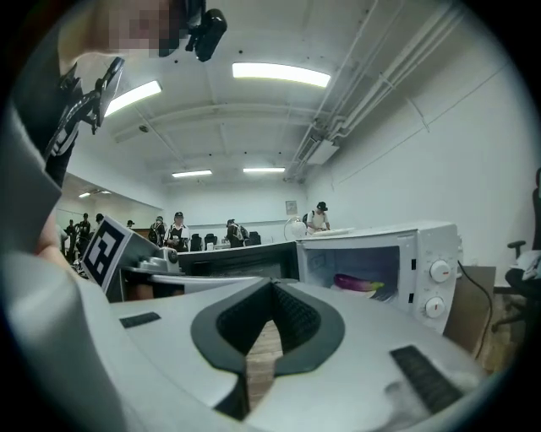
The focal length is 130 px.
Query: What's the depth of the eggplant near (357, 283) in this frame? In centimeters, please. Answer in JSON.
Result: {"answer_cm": 32.9}
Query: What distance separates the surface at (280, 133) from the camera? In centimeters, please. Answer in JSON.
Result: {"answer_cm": 292.1}
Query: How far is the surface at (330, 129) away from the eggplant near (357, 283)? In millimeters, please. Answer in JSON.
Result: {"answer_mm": 2980}
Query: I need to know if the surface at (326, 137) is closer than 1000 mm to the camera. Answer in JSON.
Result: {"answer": false}
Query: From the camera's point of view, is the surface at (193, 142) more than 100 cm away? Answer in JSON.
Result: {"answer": true}
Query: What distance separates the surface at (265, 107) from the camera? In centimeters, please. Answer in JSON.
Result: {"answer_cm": 214.5}
